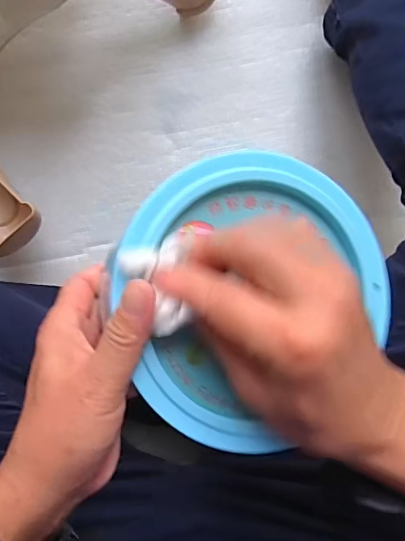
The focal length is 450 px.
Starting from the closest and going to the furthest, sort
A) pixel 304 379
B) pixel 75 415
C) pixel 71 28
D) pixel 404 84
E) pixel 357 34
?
pixel 304 379
pixel 75 415
pixel 404 84
pixel 357 34
pixel 71 28

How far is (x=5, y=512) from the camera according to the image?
221 mm

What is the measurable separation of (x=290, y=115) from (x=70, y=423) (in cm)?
45.7

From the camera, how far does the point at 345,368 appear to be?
0.204 metres

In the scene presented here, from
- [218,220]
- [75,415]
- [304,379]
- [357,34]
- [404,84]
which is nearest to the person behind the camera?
[304,379]

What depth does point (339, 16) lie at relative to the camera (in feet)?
1.608

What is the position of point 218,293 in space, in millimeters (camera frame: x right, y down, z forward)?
(7, 12, 217)

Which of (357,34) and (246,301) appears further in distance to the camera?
(357,34)

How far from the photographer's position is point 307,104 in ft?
1.825

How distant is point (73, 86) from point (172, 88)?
0.377 ft

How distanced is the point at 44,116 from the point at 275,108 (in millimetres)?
270

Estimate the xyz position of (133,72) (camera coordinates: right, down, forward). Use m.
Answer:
(-0.081, -0.226, 0.530)

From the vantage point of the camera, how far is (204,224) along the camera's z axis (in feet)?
0.898

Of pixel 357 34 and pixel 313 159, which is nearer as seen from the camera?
pixel 357 34

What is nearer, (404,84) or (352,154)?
(404,84)

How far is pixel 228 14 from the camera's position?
54.5 centimetres

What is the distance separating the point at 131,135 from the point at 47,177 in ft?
0.360

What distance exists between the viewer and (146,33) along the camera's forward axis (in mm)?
527

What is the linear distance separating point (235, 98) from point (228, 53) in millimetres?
51

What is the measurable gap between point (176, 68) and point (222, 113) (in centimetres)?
7.2

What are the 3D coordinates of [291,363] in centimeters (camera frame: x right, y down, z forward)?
(3.7, 4.0, 19.4)

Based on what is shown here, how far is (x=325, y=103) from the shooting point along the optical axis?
1.824 feet

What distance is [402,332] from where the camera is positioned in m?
0.359
